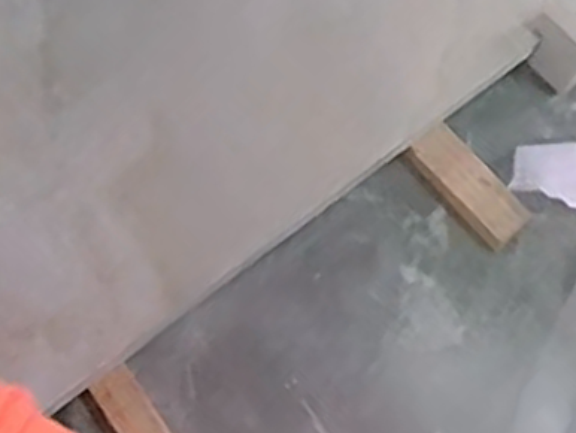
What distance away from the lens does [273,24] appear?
24.41 inches

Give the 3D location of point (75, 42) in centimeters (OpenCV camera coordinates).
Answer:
(-13.5, -11.0, 60.0)

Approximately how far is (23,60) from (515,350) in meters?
0.348

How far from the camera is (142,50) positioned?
0.603 metres

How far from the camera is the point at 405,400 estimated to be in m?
0.575

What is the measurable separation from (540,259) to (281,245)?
162 millimetres

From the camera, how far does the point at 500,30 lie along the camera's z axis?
2.049ft

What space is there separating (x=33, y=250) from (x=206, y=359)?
0.119 meters

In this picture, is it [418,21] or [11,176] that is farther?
[418,21]

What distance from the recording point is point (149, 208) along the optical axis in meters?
0.565

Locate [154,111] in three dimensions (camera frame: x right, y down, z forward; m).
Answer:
(-0.082, -0.065, 0.588)

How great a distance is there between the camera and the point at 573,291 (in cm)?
60.3

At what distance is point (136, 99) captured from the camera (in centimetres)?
59.0

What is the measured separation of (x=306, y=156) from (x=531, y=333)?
0.564ft

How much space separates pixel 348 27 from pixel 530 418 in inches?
10.35

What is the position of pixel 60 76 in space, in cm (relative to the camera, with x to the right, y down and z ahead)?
(-14.1, -8.7, 58.9)

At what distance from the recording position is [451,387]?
1.904ft

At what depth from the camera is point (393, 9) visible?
630 mm

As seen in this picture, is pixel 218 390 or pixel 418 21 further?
pixel 418 21

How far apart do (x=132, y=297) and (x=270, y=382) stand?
9.6 centimetres
